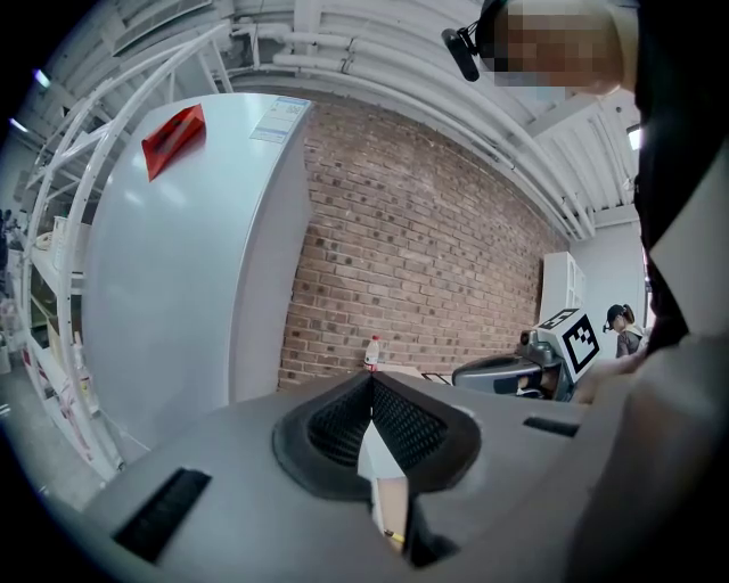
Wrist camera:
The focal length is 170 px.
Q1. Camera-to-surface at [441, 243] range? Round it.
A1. Its depth is about 40 inches.

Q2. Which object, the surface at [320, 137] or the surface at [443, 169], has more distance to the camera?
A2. The surface at [443, 169] is further away.

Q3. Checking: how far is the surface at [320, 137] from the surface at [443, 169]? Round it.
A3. Roughly 34 inches.

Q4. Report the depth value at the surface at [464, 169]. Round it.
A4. 43 inches.

